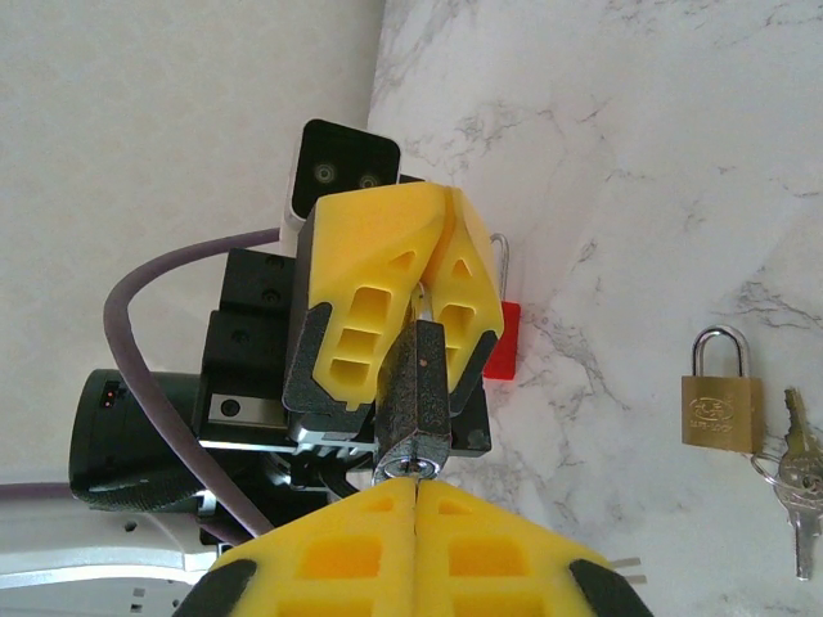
Prompt: So in this frame, is the brass padlock near [722, 405] off to the left or the right of the gripper?
(1) left
(2) right
Response: 2

Prompt: Moving the gripper left: does that take it toward the red padlock near [502, 365]?
(1) No
(2) Yes
Response: 1

Prompt: If the gripper stays put, must the key near [799, 491] move to the right to align with it?
(1) Yes
(2) No
Response: 2

Prompt: i need to know: does the red padlock near [502, 365] go farther from the camera or closer to the camera when it's moved to the key near [799, 491]?
(1) closer
(2) farther
Response: 1

